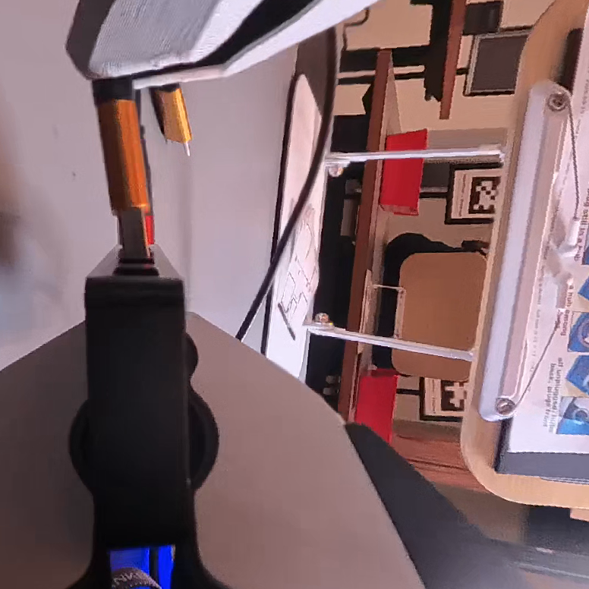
### please estimate depth for point (331, 390)
Say it as you would aloud.
One hundred eighty-two centimetres

### Quick check: how far is point (247, 200) from point (536, 311)? Say it as you would aloud.
Twenty-one centimetres

### What distance separates point (536, 311) from the camera? Say it as you would aloud.
Forty-five centimetres

### From the camera's point of view, which is nearer: point (388, 461) or point (247, 200)?
Point (388, 461)

### How far away from the viewer does point (418, 55) sit? Say it as you would aloud.
Two hundred five centimetres

### Could you check if point (368, 395) is closer to the camera than 240 centimetres? (Y/N)
Y

### How far does the camera sit from point (313, 498)? Say it as you would aloud.
Eight centimetres

